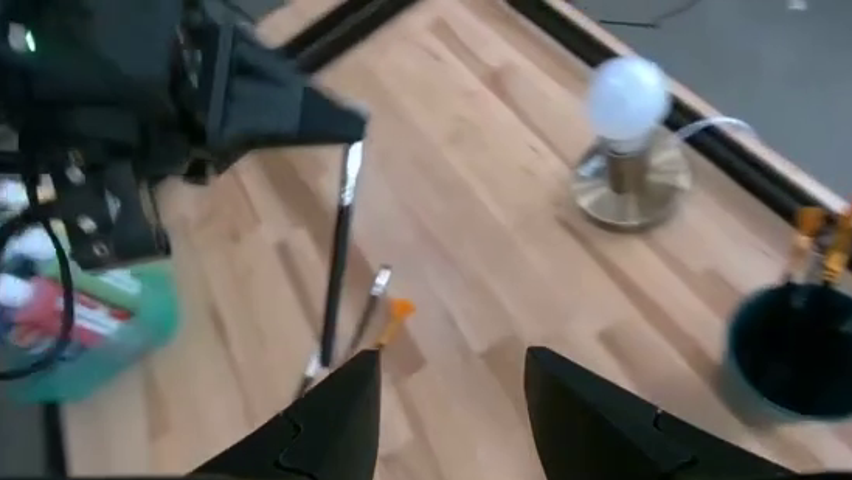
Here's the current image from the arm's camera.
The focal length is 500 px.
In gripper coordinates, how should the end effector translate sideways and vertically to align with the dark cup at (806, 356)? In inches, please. 9.2 in right and 3.9 in down
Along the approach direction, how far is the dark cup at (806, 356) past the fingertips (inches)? 7.0 in
